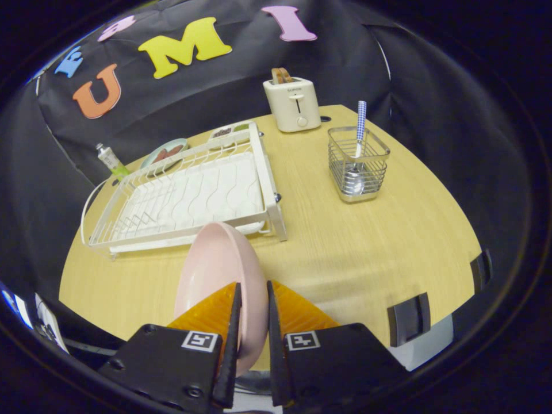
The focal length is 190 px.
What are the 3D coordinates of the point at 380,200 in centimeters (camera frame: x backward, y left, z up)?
(-27.8, -17.8, 1.4)

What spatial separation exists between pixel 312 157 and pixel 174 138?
626 mm

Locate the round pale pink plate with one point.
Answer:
(218, 276)

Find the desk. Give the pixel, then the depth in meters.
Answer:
(342,247), 0.236 meters

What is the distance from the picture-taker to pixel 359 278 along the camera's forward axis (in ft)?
0.654

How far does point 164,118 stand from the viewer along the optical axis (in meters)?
0.581

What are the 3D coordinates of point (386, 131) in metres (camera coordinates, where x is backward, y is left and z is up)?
(-0.771, -0.602, 0.459)

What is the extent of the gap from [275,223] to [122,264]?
339 millimetres

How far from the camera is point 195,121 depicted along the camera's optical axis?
0.633 metres

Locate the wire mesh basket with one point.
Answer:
(359, 167)

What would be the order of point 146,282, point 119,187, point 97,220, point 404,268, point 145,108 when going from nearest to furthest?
1. point 404,268
2. point 146,282
3. point 119,187
4. point 97,220
5. point 145,108

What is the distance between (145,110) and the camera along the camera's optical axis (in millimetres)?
516

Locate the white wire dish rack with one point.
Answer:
(187, 195)

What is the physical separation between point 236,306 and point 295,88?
48.1 cm

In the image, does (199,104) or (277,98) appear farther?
(199,104)

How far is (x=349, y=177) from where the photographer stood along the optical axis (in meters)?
0.266

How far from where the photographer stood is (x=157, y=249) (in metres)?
0.282

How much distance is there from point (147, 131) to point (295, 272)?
839 mm

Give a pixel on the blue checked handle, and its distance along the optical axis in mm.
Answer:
(361, 119), 219 mm

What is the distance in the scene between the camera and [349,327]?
0.213 feet

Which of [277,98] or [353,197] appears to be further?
[277,98]

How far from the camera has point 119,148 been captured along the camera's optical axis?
1.985 ft
